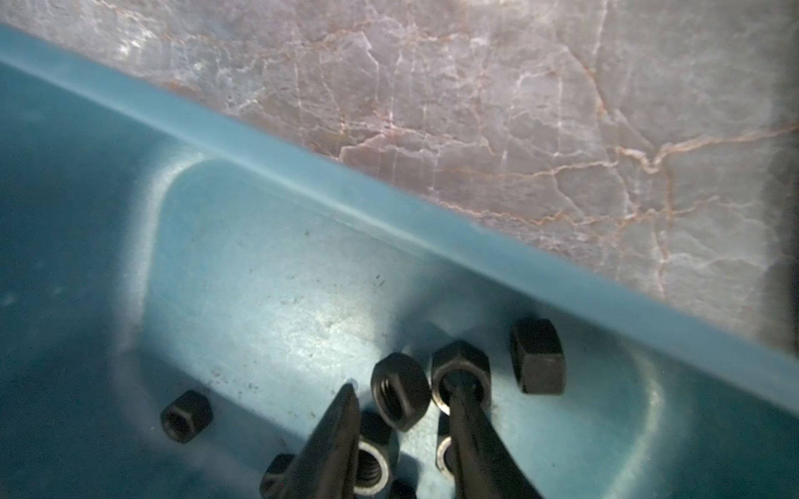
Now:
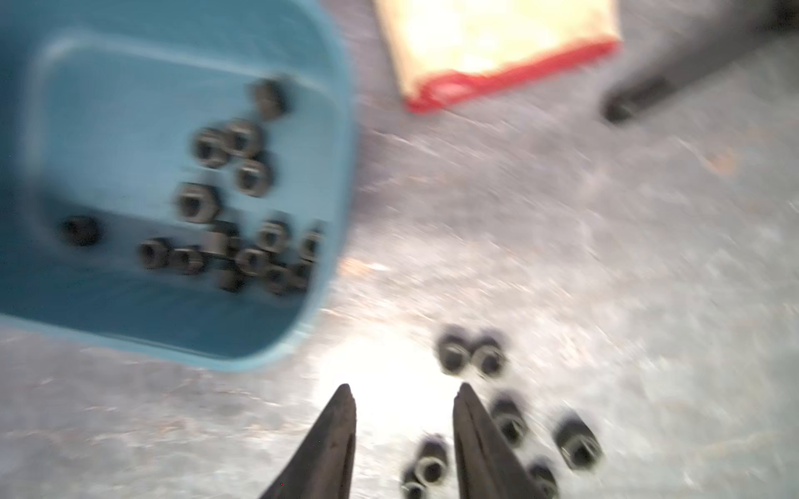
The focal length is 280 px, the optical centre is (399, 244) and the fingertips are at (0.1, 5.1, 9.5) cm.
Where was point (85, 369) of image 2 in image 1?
out of view
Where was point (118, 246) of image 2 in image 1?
[230, 442]
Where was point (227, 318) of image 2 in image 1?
out of view
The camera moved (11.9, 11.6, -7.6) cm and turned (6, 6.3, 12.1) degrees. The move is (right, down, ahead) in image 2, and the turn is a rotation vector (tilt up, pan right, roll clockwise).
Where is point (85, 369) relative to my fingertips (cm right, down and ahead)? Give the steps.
Match in image 1: out of view, so can't triangulate
Estimated depth ≈ 20.2 cm
Right of the camera ≈ -22.7 cm
Down from the camera ≈ 8.4 cm
Offset = (right, down, depth) - fingertips = (-22.7, 8.4, 20.2) - (0.1, 5.1, 9.5) = (-22.8, 3.3, 10.7) cm
Between the fingers? no
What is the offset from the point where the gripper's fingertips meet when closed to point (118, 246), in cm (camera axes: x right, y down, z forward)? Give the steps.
Match in image 1: (230, 442)
Lens distortion: small
With the camera's turn undone = (230, 442) rotated by (-6, -6.3, -12.1) degrees = (224, 548)
Parallax in y = 548 - 246 = 302 px
Pixels from centre = 548 - 244 = 304 px
Depth = (focal length × move down - pixels from centre × move ahead) / parallax = (280 × 11.6 - 304 × (-7.6)) / 302 = (3248 - (-2310.4)) / 302 = 5558.4 / 302 = 18.4 cm
Right of the camera = (x - centre x) × depth / focal length = (118 - 399) × 18.4 / 280 = -18.5 cm
Down from the camera = (y - centre y) × depth / focal length = (246 - 244) × 18.4 / 280 = 0.1 cm
Offset = (right, down, depth) - fingertips = (-18.5, 0.1, 18.4) - (0.1, 5.1, 9.5) = (-18.6, -5.0, 8.9) cm
Between the fingers? no
